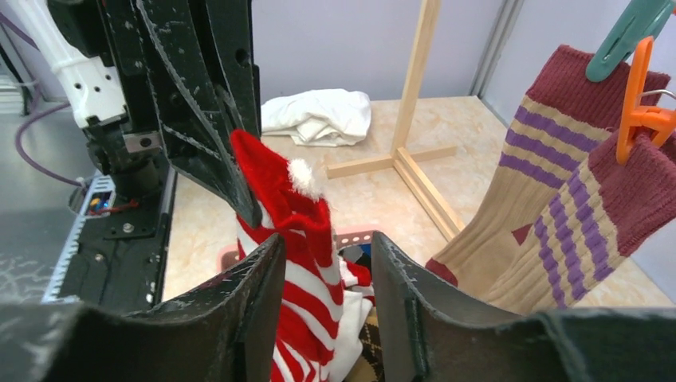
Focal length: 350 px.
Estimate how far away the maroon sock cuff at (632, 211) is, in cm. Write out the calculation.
Actual size ≈ 4.8 cm
Edge pixels: (632, 150), (632, 252)
Apparent size = 252 - 150 = 102 px
Distance from the camera = focal length × actual size / apparent size = 350 × 4.8 / 102 = 16.5 cm
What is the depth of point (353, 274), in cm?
38.1
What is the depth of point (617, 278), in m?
0.519
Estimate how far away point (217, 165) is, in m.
0.170
